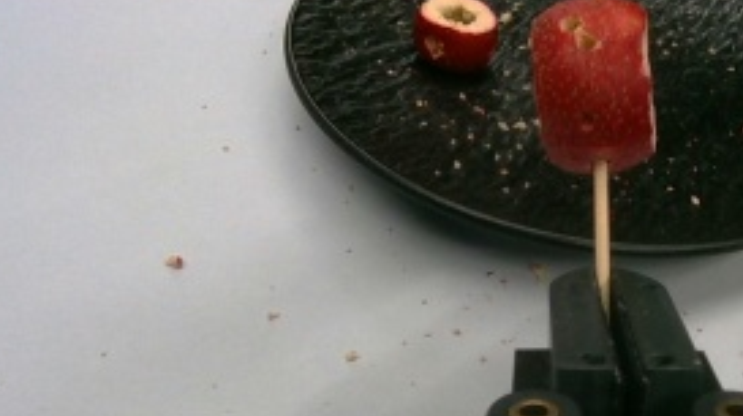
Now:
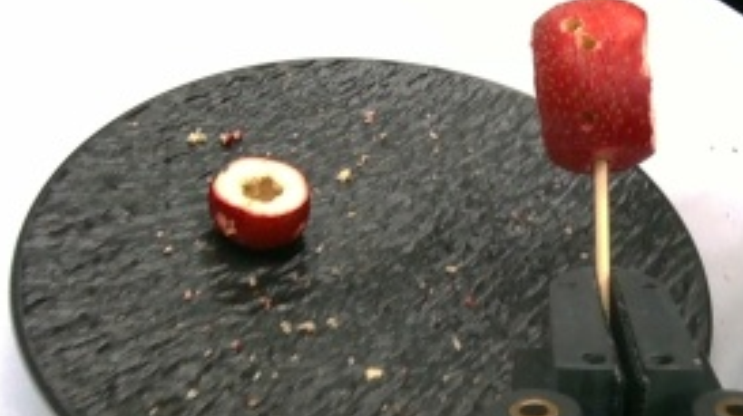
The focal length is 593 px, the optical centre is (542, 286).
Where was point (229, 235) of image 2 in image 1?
[436, 58]
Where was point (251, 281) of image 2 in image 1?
[462, 96]
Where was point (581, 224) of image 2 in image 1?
[721, 45]
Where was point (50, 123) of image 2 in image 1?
[242, 0]
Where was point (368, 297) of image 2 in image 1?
hidden
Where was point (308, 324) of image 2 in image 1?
[520, 124]
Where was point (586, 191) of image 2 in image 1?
[719, 19]
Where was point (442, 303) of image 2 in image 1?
hidden
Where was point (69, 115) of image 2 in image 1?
out of view
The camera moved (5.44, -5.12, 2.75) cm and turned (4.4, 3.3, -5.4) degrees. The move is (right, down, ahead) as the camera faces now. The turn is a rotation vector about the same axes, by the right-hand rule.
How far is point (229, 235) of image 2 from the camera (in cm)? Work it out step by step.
Match in image 1: (436, 58)
Lens distortion: small
With the camera's turn undone = (436, 58) rotated by (-4.4, -3.3, 5.4) degrees = (423, 96)
Shift in x = 423 − 229 = 194 px
Pixels from centre = 423 − 542 = -119 px
Depth = (focal length × move right − pixels from centre × move ahead) / shift = (593 × 5.44 − (-119) × 2.75) / 194 = (3225.92 − (-327.25)) / 194 = 3553.17 / 194 = 18.3 cm
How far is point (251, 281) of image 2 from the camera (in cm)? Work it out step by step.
Match in image 1: (462, 96)
Lens distortion: small
With the camera's turn undone = (462, 96) rotated by (-4.4, -3.3, 5.4) degrees = (445, 136)
Shift in x = 445 − 251 = 194 px
Pixels from centre = 445 − 542 = -97 px
Depth = (focal length × move right − pixels from centre × move ahead) / shift = (593 × 5.44 − (-97) × 2.75) / 194 = (3225.92 − (-266.75)) / 194 = 3492.67 / 194 = 18.0 cm
